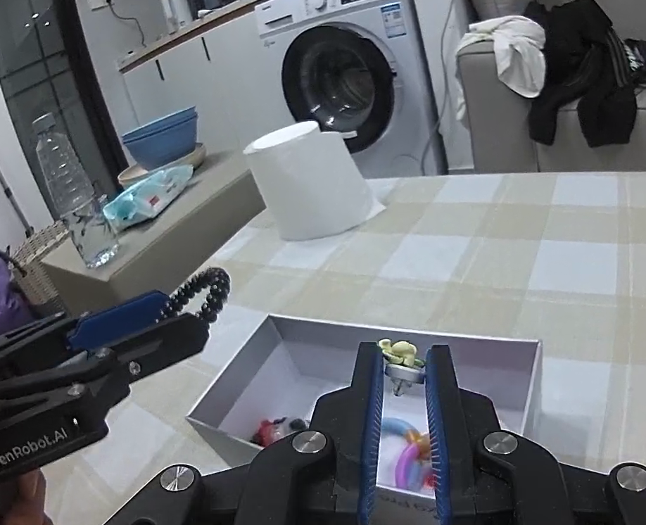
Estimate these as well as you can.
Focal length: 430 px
Relative to the camera, the spot at 87,13 sits at a depth of 188 centimeters.
Relative to the camera, the spot at 209,179 sits at a depth of 71 centimeters.
Relative to the camera, the spot at 449,127 sits at a depth of 136 centimeters.
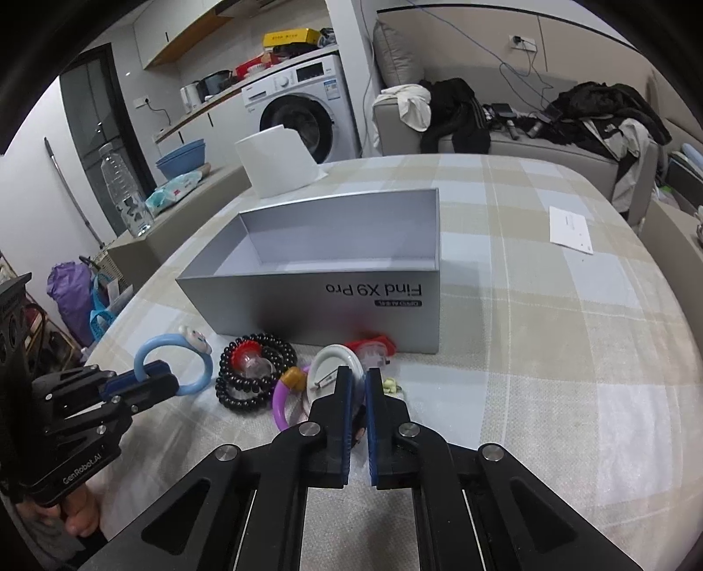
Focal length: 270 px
Relative to the camera, the spot at 275,362 sits at a depth of 16 centimeters.
Relative to the camera, the spot at 161,260 sits at a depth of 40 centimeters.
Relative to the camera, the spot at 310,92 sits at a depth of 103 centimeters.
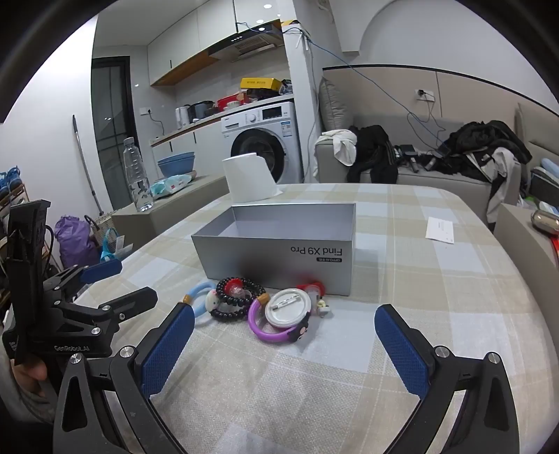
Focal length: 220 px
Relative to the camera, the spot at 361,73 sits at a depth of 133 centimeters.
Relative to the camera, the spot at 260,279 sits at a depth of 24 centimeters.
Relative to the camera, the spot at 309,117 sits at a depth of 126 centimeters.
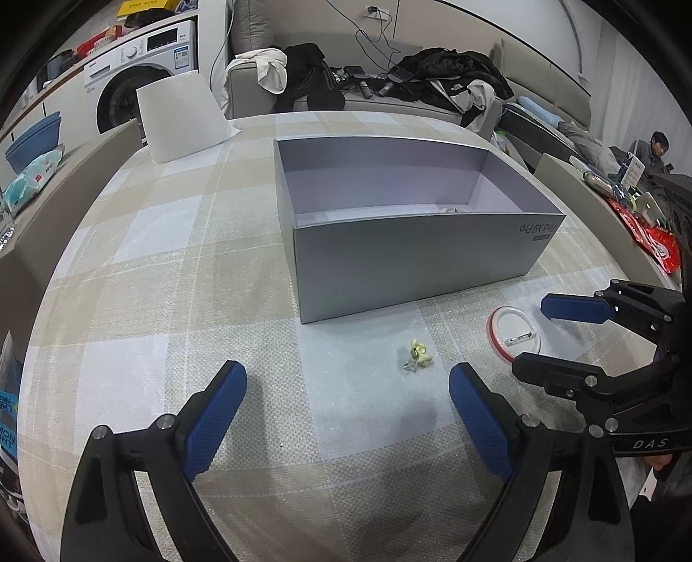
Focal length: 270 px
Relative to the camera, the spot at 213,346 sits at a depth of 13 centimeters.
Relative to the camera, the spot at 225,276 sits at a depth of 16 centimeters.
Relative to the camera, the spot at 459,284 sits at a depth of 16 centimeters.
